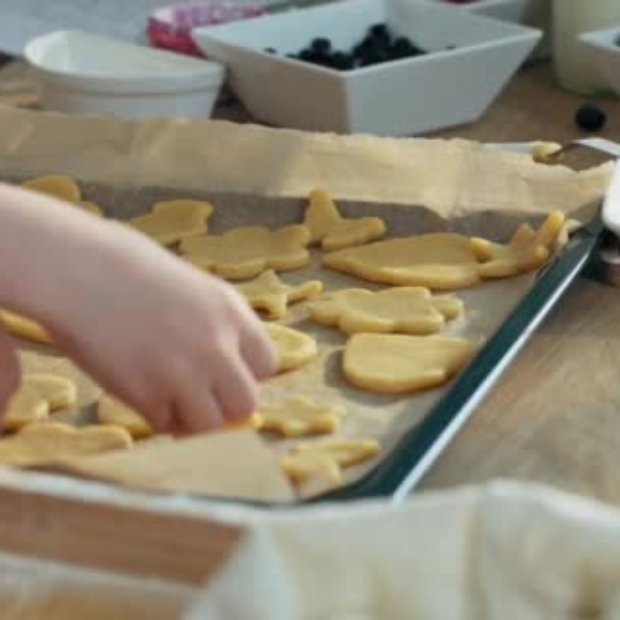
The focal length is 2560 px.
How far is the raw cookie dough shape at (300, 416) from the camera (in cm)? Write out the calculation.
Opposite edges: (260, 418), (343, 414)
Physical span ≈ 3.4 cm
Apparent span = sqrt((343 - 260)^2 + (418 - 414)^2) = 83 px
Depth = focal length * physical span / apparent span = 2560 * 3.4 / 83 = 104.9 cm
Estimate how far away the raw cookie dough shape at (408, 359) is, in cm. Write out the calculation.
Opposite edges: (341, 357), (469, 360)
Physical span ≈ 5.6 cm
Apparent span = sqrt((469 - 341)^2 + (360 - 357)^2) = 128 px
Depth = focal length * physical span / apparent span = 2560 * 5.6 / 128 = 112.0 cm
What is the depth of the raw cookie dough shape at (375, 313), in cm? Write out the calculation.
Opposite edges: (306, 310), (462, 310)
Physical span ≈ 7.1 cm
Apparent span = 462 - 306 = 156 px
Depth = focal length * physical span / apparent span = 2560 * 7.1 / 156 = 116.5 cm
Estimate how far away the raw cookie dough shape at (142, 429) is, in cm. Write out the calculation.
Opposite edges: (96, 406), (260, 426)
Physical span ≈ 6.9 cm
Apparent span = sqrt((260 - 96)^2 + (426 - 406)^2) = 165 px
Depth = focal length * physical span / apparent span = 2560 * 6.9 / 165 = 107.1 cm
